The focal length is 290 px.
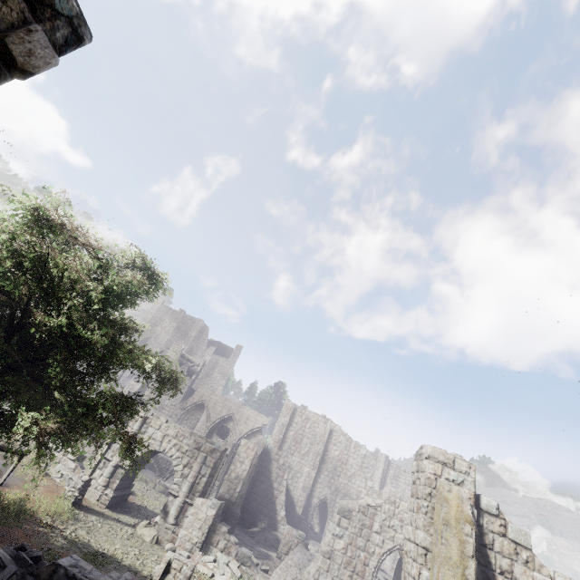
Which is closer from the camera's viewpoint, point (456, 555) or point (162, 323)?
point (456, 555)

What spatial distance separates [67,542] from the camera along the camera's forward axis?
1110cm

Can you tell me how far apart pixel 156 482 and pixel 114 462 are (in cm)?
1106

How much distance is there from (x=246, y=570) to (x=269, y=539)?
336 inches

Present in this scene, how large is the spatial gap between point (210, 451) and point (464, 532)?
46.4 feet

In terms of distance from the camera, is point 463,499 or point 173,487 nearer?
point 463,499

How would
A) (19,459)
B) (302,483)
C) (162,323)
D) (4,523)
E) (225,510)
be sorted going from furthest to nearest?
1. (162,323)
2. (302,483)
3. (225,510)
4. (19,459)
5. (4,523)

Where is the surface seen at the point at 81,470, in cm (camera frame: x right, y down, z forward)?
(-1211, 1048, 1681)

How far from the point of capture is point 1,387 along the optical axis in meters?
5.52

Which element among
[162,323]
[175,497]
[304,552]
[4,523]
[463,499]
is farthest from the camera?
[162,323]

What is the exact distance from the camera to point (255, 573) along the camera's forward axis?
14430 mm

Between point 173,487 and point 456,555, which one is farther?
point 173,487

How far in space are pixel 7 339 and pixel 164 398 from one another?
143 feet

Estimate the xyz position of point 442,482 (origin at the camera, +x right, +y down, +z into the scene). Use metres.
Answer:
(4.46, 5.62, 8.47)

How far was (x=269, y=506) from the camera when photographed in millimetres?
23938

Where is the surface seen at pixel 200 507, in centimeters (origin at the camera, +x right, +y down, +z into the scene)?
(-484, 1178, 1573)

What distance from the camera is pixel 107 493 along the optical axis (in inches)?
631

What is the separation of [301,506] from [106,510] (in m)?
22.2

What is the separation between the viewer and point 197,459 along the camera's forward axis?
675 inches

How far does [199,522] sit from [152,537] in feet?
7.46

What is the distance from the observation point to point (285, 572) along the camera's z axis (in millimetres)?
14453

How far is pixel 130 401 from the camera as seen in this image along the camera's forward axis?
6.93 meters

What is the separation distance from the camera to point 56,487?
1516cm
